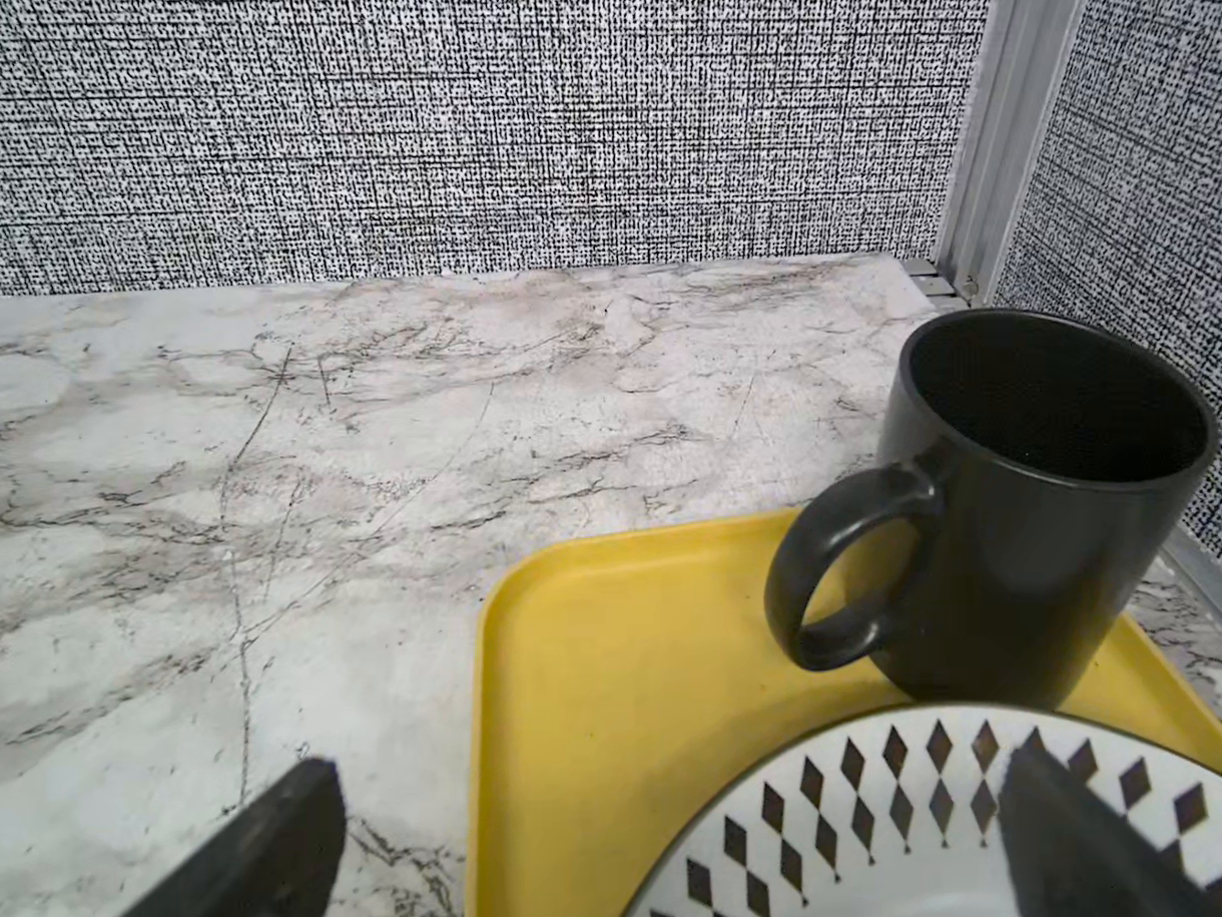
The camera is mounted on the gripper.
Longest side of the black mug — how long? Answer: 126 mm
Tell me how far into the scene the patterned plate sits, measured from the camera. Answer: 168 mm
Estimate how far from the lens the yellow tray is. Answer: 227 mm
